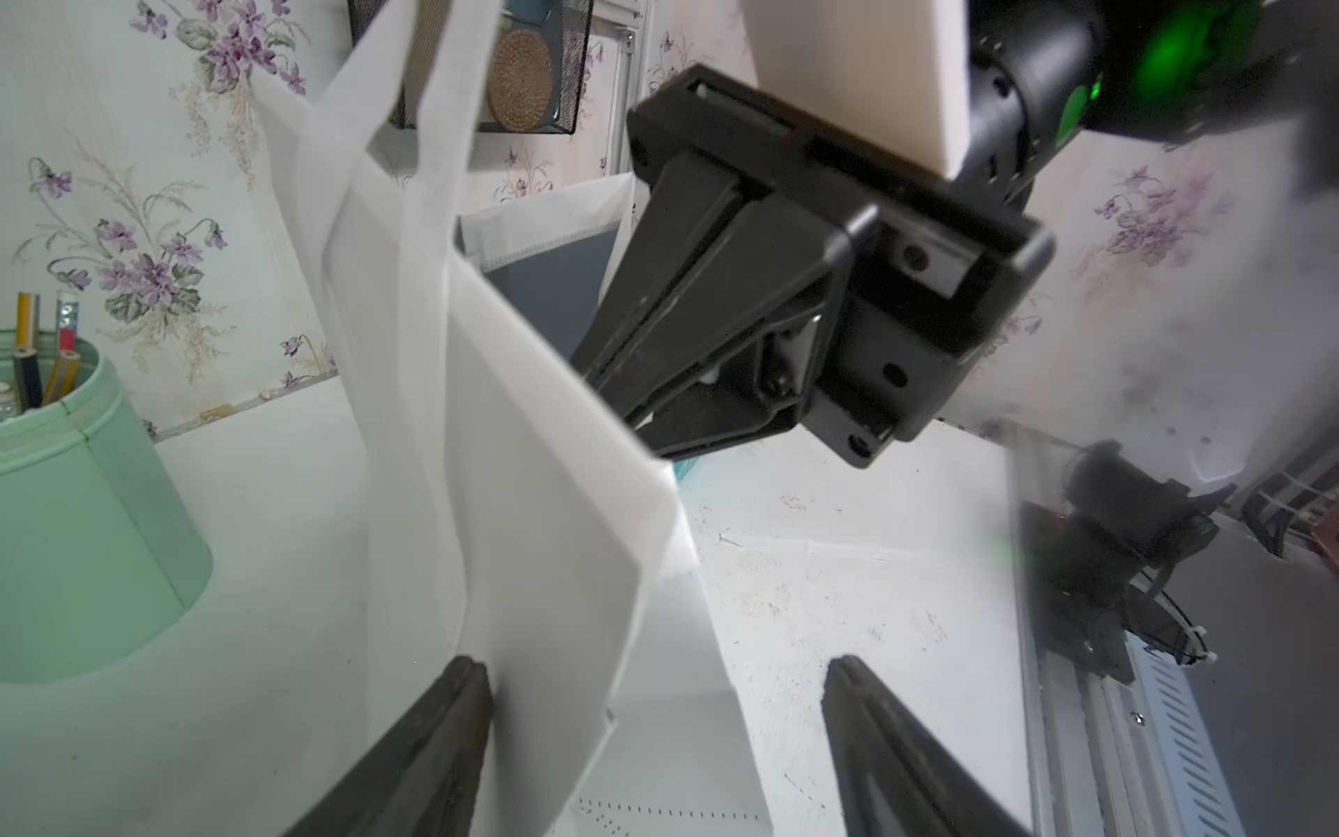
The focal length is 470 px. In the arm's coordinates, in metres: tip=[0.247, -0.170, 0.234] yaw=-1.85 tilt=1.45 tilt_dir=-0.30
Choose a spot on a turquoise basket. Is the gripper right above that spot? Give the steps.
Turquoise basket: at (104, 553)
Where the gripper would land: below the picture
Error right in the picture: about -0.279 m
Error up in the picture: about 0.121 m
Picture right, in the arm's axes = (cos(yaw), sin(yaw)) = (cos(-1.85), sin(-1.85)) = (-0.276, -0.961)
Picture up, in the arm's axes = (-sin(yaw), cos(yaw)) = (0.961, -0.276)
Move = error right * picture right + error up * picture up = -0.279 * (-0.276, -0.961) + 0.121 * (0.961, -0.276) = (0.193, 0.235) m
New position = tip + move = (0.247, -0.170) + (0.193, 0.235) = (0.440, 0.065) m
Distance to move = sqrt(0.193^2 + 0.235^2) = 0.304 m
Lined up (within 0.02 m)? 0.304 >= 0.02, so no
